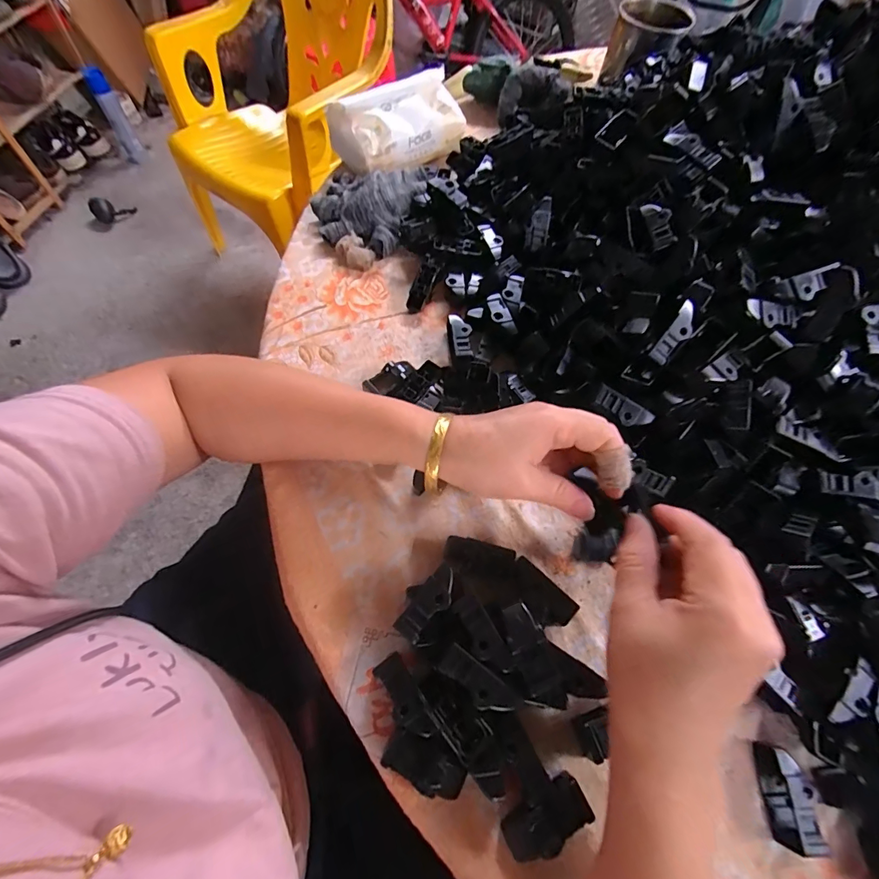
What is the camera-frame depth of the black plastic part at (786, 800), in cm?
24.0
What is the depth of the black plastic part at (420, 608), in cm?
25.0
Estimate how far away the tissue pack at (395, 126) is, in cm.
48.1
